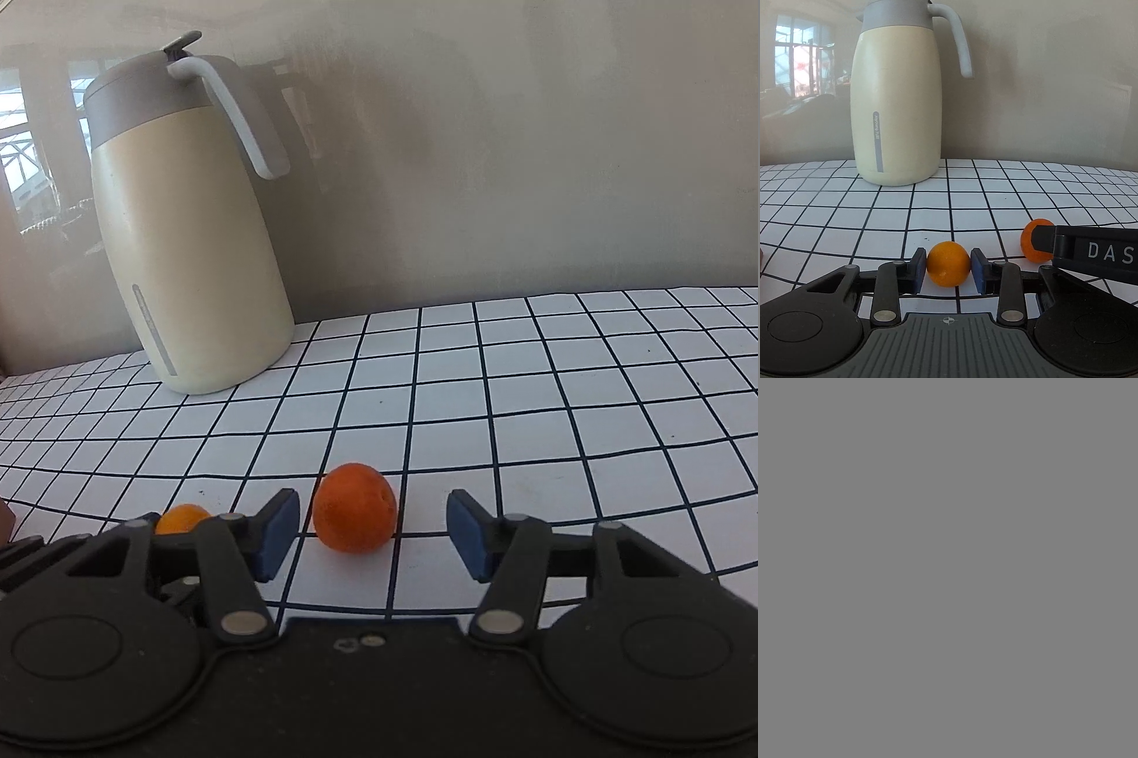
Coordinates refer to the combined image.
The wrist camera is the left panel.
Q1. If I'm looking through this camera, how far away is the darker orange at <355, 508> (inches)? No need to be exact.
A1. About 7 in from the camera.

Q2. the darker orange at <355, 508> broader than 1 in
A2. yes

